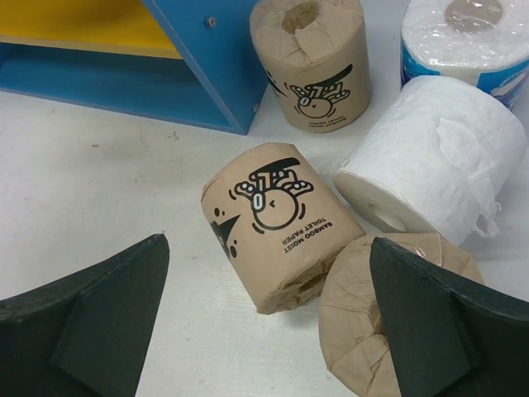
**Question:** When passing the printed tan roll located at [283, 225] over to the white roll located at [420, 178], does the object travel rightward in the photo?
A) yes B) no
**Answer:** A

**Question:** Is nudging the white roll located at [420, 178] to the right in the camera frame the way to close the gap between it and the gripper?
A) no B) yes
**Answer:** A

